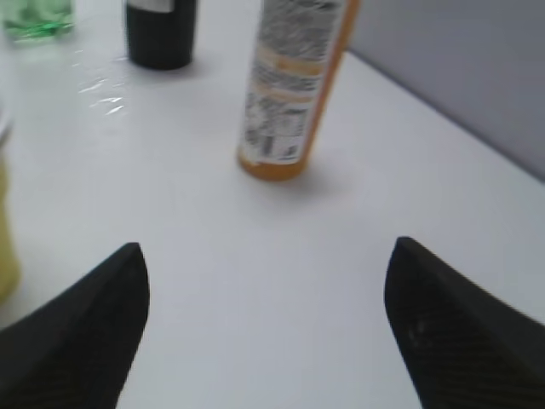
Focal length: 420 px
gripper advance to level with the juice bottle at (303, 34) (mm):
130
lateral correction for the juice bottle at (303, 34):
right
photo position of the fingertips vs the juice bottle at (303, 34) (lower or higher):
lower
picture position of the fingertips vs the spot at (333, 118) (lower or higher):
lower
